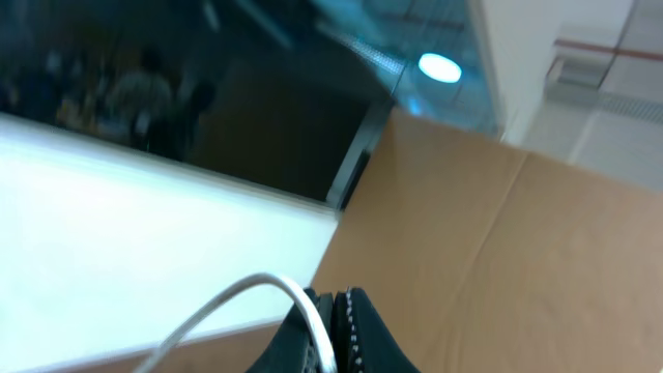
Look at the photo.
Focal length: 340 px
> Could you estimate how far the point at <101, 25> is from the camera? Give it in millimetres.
521 mm
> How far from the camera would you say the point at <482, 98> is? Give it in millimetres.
1921 mm
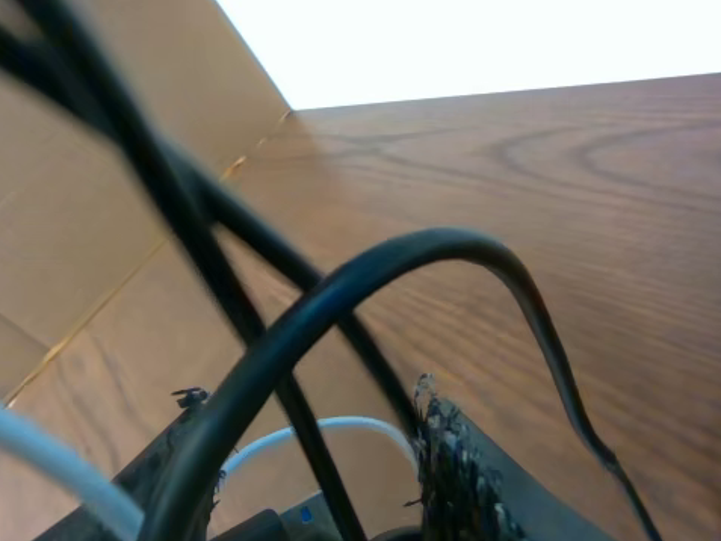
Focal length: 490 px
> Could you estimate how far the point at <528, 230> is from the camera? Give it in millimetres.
422 mm
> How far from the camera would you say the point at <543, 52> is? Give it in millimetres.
518 mm
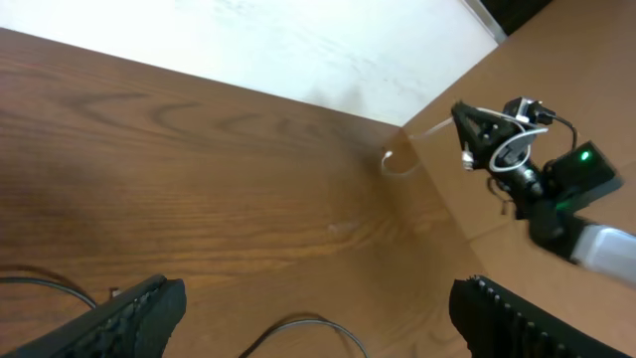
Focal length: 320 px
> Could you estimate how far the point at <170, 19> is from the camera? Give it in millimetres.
449 mm
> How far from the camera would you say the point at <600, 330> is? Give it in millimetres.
727 mm
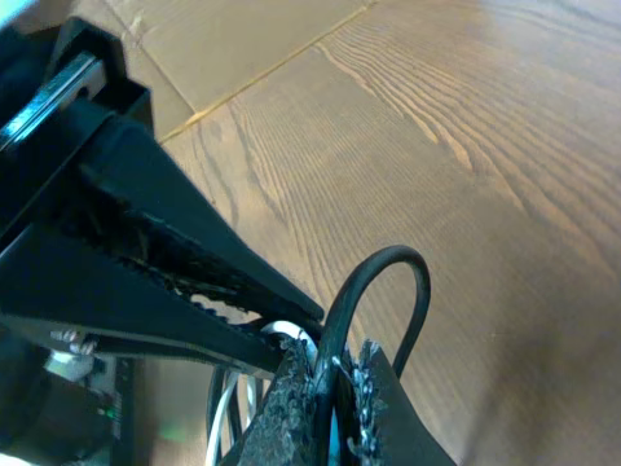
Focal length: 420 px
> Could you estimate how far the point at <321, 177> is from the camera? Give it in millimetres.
490 mm
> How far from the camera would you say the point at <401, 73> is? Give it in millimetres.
559 mm
